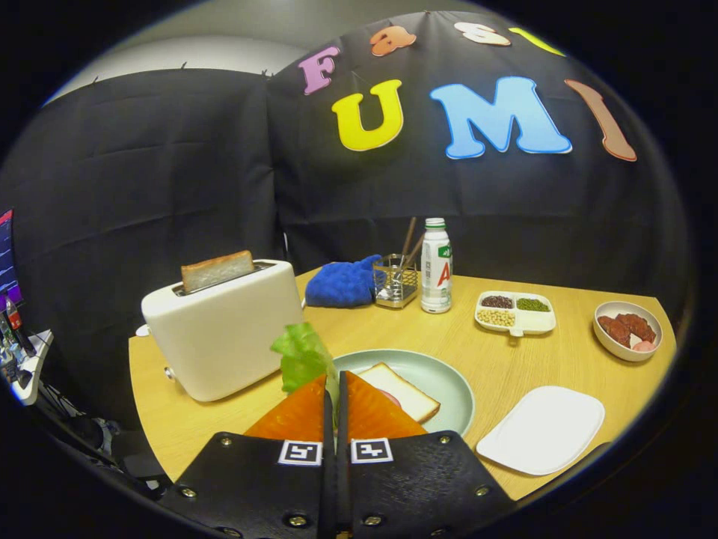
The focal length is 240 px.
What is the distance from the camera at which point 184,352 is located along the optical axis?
210 mm

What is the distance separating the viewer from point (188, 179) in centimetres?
76.7

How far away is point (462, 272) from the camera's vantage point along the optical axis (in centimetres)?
65.4

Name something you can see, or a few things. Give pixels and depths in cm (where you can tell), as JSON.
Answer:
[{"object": "greens", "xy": [303, 355]}, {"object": "toaster", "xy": [221, 329], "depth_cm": 24.6}, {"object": "plate", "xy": [450, 378], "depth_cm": 25.6}]

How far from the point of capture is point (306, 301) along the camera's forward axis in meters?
0.571

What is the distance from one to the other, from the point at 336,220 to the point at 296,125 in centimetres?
54.3

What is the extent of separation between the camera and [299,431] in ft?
0.243

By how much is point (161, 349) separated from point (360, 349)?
0.960 ft

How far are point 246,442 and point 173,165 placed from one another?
1.115 m

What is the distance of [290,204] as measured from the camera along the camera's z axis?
1.024m

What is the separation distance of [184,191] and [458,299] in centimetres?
106.6

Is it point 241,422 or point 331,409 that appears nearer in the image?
point 331,409

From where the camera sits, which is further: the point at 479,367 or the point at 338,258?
the point at 338,258

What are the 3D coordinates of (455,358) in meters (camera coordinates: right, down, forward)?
(0.143, 0.145, 0.313)

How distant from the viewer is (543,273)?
0.499 meters

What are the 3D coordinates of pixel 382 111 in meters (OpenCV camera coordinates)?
(0.089, -0.586, 0.631)

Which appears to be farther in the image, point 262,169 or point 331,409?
point 262,169

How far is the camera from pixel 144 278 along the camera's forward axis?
697mm
